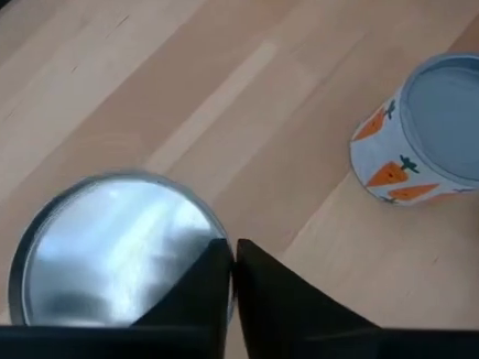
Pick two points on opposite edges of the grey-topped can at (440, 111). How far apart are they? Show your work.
Real size: about 6.3 cm
Edges: (427, 60), (461, 192)
Size in the image = sqrt((461 - 427)^2 + (192 - 60)^2) = 136 px
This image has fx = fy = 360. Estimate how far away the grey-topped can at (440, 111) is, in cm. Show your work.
Distance from the camera = focal length * real size / size in the image = 360 * 6.3 / 136 = 16.7 cm
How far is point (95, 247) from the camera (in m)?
0.115
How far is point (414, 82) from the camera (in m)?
0.167
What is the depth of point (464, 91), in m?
0.169
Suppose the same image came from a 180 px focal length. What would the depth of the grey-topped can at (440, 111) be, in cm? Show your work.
Distance from the camera = focal length * real size / size in the image = 180 * 6.3 / 136 = 8.3 cm
